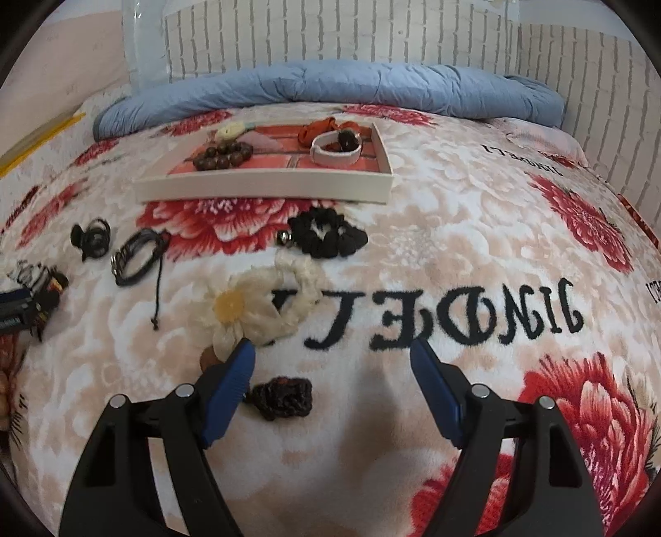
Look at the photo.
> What's the front-to-back distance from the black scrunchie at pixel (326, 238) to the tray at pixel (265, 186), relative to the camera in millimeters? Return JSON.
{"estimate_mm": 59}
> Work out how much farther the rolled blue quilt at pixel (331, 91) lies from the camera than the point at (224, 259) does. Report lengths in millimeters. Return JSON.
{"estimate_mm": 459}
> The cream flower scrunchie at pixel (260, 306) is how far from the camera in millimeters? Return JSON.
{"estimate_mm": 136}
